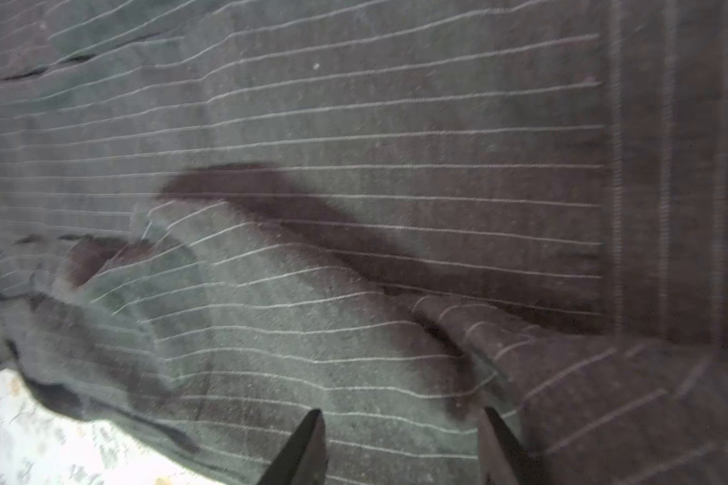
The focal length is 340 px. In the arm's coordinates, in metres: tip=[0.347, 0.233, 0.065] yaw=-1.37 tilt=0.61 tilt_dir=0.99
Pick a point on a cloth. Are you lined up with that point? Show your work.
Cloth: pixel (576, 137)
Going straight down, the gripper lands at: (431, 387)
Gap right in the picture ≈ 0.044 m
Gap up in the picture ≈ 0.081 m
Picture right, in the arm's axes = (cos(yaw), sin(yaw)) = (cos(-1.37), sin(-1.37)) = (0.199, -0.980)
Picture up, in the arm's axes = (-sin(yaw), cos(yaw)) = (0.980, 0.199)
Move = gap right × picture right + gap up × picture up = 0.044 × (0.199, -0.980) + 0.081 × (0.980, 0.199) = (0.088, -0.027) m
Goal = tip + move = (0.347, 0.233) + (0.088, -0.027) = (0.435, 0.206) m
Length of the move = √(0.088² + (-0.027)²) = 0.092 m
Lined up (within 0.02 m)? 0.092 ≥ 0.02, so no
